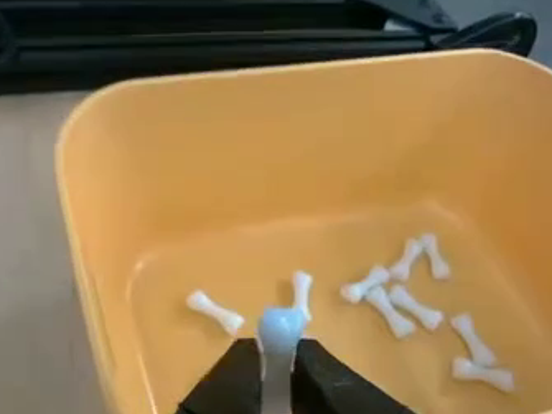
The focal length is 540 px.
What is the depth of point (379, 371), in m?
0.21
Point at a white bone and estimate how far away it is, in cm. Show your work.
Pixel: (198, 301)
Opposite edges: (189, 294), (239, 327)
Size in the image = √((239 − 189)² + (327 − 294)²) = 60 px
Real size ≈ 2.4 cm
Depth = focal length × real size / size in the image = 540 × 2.4 / 60 = 21.6 cm
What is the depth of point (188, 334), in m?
0.21
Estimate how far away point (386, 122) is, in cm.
23.1
